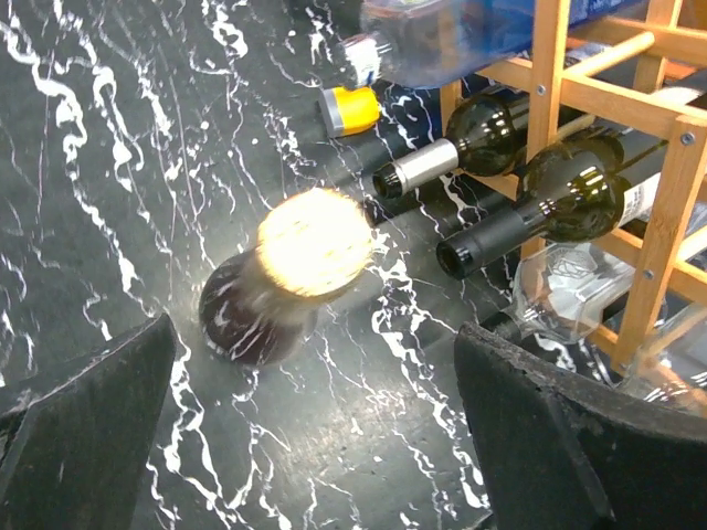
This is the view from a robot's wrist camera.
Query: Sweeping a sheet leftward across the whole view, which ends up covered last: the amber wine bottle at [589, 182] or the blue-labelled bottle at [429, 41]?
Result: The blue-labelled bottle.
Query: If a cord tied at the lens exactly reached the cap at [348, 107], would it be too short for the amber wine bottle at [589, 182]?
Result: No.
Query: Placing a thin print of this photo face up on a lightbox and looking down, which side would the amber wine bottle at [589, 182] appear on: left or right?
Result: Right.
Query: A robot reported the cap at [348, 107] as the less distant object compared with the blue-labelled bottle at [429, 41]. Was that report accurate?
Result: No.
